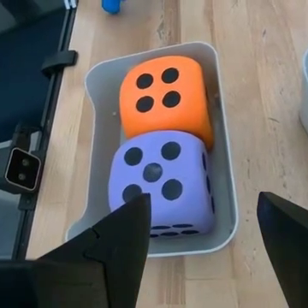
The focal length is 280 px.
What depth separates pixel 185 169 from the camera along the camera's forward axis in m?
0.211

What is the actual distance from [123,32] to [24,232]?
0.309m

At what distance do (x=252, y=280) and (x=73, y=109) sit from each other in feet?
0.994

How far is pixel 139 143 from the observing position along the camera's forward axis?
0.236m

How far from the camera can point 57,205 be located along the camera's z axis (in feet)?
1.100

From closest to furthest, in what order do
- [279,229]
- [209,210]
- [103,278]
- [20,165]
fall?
[103,278] < [279,229] < [209,210] < [20,165]

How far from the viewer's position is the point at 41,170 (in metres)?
0.362

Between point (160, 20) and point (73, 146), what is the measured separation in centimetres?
22.4

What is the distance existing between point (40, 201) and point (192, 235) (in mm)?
195

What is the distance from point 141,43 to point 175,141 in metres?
0.234

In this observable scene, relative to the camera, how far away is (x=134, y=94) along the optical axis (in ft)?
0.836

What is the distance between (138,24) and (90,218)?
0.306 m

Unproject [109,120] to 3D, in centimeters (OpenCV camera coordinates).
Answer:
(-4.9, -3.8, 31.9)

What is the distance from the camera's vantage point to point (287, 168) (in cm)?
26.6

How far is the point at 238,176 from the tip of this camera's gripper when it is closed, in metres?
0.184

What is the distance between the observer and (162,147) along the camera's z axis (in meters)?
0.227

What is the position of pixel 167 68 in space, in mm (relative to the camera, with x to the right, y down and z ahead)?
(13, -80, 258)

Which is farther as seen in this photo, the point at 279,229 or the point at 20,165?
the point at 20,165

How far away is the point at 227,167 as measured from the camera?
0.285 meters

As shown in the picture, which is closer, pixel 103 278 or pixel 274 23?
pixel 103 278

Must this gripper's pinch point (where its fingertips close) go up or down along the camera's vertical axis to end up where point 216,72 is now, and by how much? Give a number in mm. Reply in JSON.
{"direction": "up", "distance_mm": 99}

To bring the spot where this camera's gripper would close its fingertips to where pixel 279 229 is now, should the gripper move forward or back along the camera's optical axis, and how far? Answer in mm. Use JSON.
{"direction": "back", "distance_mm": 25}

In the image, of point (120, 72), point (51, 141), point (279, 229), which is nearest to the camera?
point (279, 229)

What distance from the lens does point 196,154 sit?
219mm

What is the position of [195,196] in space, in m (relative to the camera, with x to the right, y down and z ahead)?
(0.031, 0.031, 0.203)

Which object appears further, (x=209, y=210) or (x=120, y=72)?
(x=120, y=72)

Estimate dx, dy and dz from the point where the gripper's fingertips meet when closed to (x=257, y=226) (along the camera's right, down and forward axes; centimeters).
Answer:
(7.8, 4.9, 14.6)
